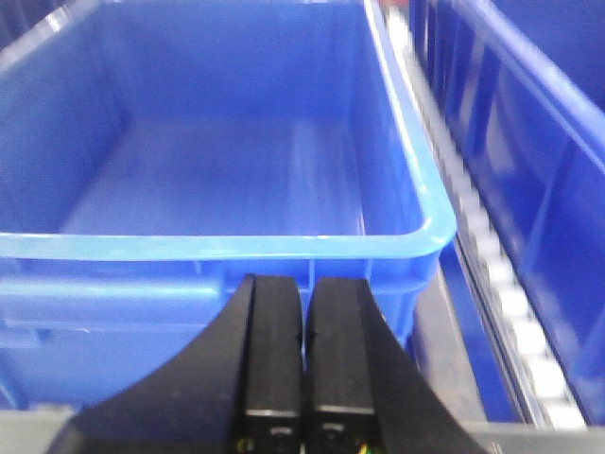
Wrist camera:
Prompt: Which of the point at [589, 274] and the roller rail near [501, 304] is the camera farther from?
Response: roller rail near [501, 304]

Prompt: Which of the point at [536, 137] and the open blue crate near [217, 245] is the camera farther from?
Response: point at [536, 137]

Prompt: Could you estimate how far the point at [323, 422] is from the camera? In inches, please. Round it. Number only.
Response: 3

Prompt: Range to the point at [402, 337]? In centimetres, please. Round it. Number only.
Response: 26

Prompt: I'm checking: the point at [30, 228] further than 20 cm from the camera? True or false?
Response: true

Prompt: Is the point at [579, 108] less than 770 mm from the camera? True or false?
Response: true

